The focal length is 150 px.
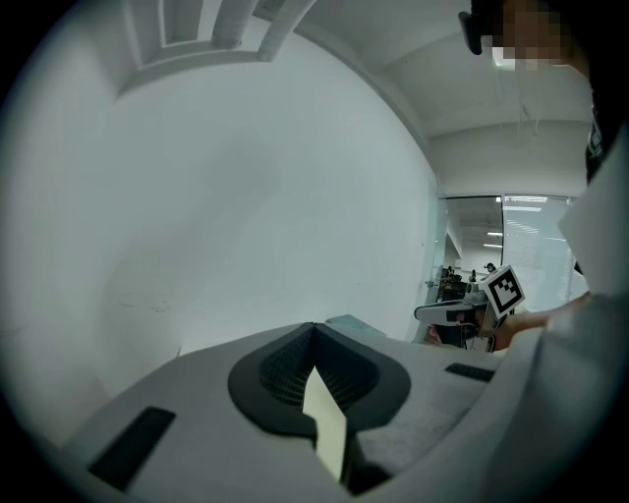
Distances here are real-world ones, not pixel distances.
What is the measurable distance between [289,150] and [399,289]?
130.5 centimetres

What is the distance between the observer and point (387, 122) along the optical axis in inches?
36.64

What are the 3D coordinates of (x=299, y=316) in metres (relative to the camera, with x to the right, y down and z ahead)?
(-0.069, 0.294, 0.635)

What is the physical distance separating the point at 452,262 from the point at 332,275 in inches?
279.53

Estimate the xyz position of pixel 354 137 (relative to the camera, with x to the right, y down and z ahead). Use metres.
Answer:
(0.229, -0.667, 0.721)

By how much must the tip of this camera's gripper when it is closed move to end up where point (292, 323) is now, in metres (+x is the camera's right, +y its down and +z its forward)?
(-0.107, 0.266, 0.507)

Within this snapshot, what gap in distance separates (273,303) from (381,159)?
1102 mm

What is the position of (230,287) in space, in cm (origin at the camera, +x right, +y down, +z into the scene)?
(-29.1, 12.3, 46.7)

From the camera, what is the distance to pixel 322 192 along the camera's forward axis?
0.64 m

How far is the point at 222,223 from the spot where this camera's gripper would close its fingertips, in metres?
0.47

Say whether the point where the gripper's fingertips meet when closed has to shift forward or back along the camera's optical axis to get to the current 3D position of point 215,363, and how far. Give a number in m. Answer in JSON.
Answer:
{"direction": "back", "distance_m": 0.055}

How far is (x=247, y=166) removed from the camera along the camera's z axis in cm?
45.2

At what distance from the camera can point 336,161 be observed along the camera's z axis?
2.185ft

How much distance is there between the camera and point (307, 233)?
61.5cm

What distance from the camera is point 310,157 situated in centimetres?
58.2

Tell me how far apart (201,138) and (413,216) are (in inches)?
62.12

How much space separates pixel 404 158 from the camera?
1097 millimetres

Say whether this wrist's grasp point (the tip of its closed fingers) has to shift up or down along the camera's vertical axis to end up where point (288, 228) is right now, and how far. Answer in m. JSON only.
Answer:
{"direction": "up", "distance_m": 0.144}

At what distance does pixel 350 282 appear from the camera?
0.80 meters

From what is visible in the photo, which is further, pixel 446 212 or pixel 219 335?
pixel 446 212

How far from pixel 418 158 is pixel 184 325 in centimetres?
226.7

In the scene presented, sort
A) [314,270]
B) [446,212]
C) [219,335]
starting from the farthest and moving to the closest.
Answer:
[446,212], [314,270], [219,335]

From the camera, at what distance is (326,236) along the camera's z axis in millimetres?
676

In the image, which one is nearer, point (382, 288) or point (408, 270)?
point (382, 288)

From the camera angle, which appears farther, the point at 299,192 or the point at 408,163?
the point at 408,163

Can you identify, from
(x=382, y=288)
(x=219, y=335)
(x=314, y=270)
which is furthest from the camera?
(x=382, y=288)

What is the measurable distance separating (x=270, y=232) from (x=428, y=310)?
0.51m
